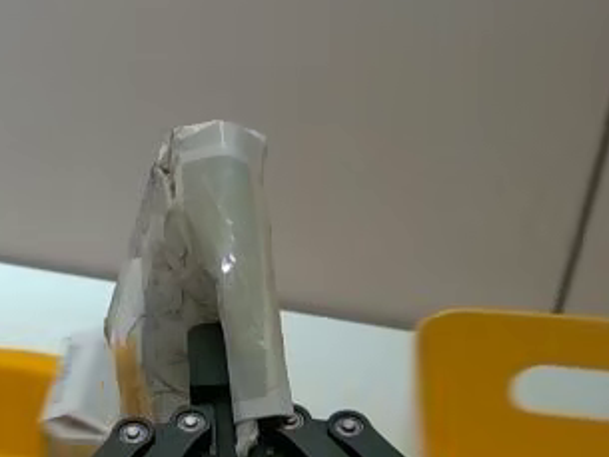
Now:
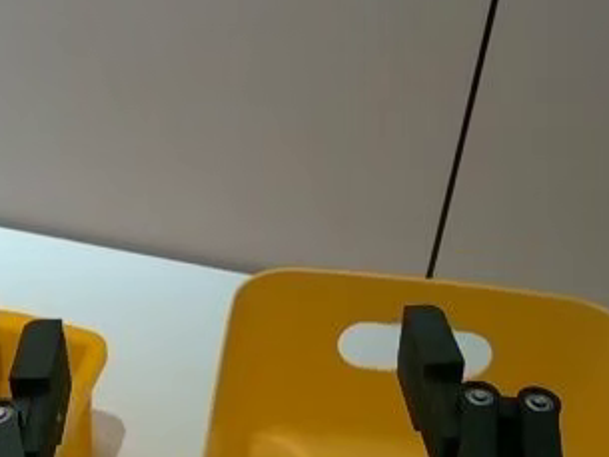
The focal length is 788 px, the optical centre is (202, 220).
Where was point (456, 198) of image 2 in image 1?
[593, 231]
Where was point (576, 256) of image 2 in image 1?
out of view
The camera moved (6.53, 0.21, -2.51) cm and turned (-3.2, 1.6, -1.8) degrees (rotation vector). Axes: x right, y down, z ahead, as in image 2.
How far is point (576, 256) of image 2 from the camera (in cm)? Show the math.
Same point in image 1: out of view, so can't triangulate
Depth ~ 54.1 cm
